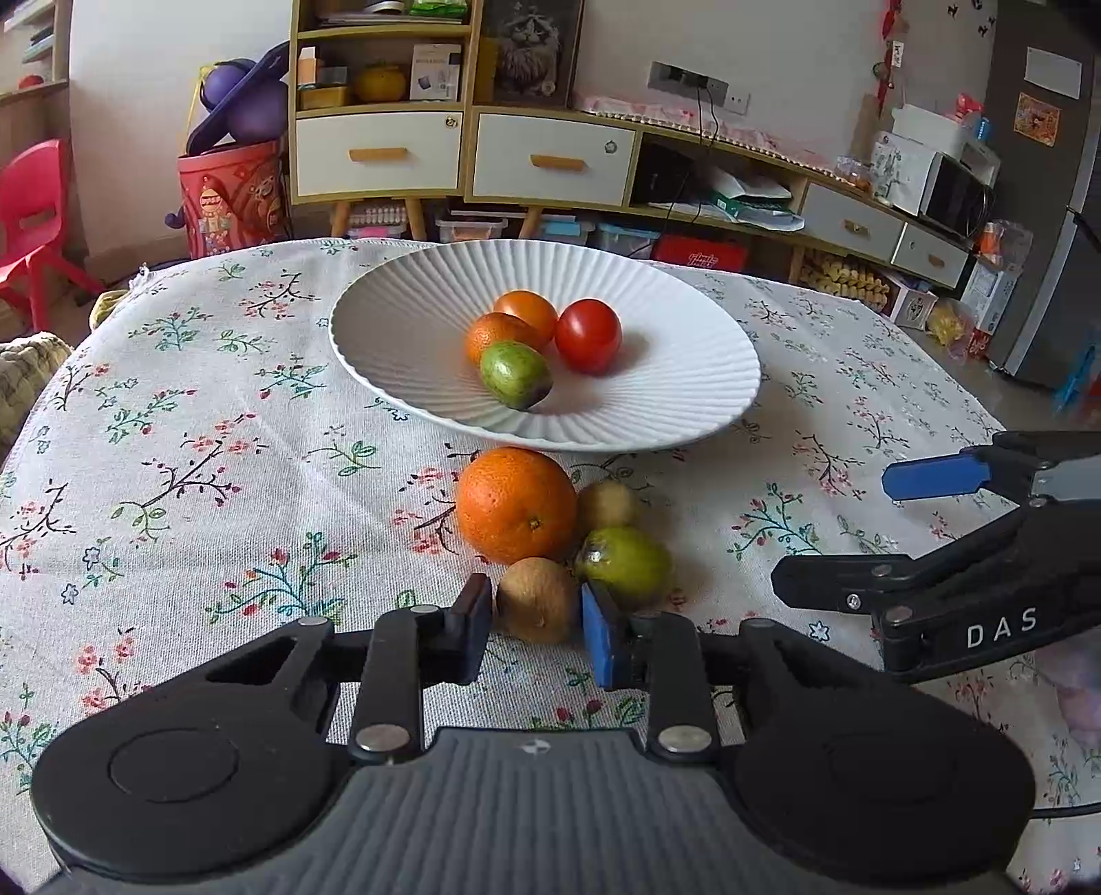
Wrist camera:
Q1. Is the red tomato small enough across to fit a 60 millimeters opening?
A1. Yes

